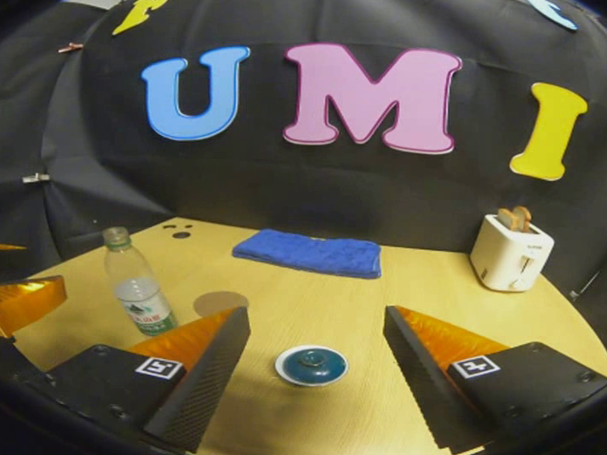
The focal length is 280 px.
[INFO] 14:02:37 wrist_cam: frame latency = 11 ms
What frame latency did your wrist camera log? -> 11 ms
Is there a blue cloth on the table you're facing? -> Yes, there is.
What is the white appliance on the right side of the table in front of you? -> A toaster
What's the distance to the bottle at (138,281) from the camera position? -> 288 millimeters
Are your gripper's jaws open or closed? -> Your gripper's jaws are open.
